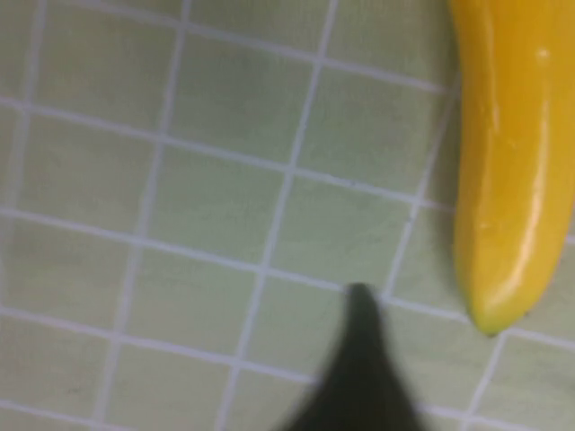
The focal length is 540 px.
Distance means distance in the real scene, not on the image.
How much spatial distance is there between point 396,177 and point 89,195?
117 mm

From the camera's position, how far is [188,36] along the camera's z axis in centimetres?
19.7

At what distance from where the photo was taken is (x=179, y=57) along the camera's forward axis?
0.198 metres

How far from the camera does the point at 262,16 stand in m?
0.198

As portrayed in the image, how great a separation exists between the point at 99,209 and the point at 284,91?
0.083m

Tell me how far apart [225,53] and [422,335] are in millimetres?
139

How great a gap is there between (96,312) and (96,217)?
0.039 m

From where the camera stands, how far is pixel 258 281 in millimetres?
221

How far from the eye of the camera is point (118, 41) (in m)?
0.196

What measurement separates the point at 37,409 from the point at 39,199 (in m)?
0.088

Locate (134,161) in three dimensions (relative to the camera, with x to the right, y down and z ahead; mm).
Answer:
(-57, -25, 205)

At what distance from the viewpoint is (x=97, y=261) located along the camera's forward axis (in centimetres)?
21.3

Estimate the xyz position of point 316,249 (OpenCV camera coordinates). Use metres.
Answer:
(0.012, 0.009, 0.217)

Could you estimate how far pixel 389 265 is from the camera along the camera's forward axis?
8.78 inches

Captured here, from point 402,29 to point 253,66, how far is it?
5.7 cm

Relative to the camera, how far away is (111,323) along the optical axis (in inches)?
8.67

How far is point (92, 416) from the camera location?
0.229m

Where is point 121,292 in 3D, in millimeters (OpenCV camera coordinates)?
(-65, 26, 216)
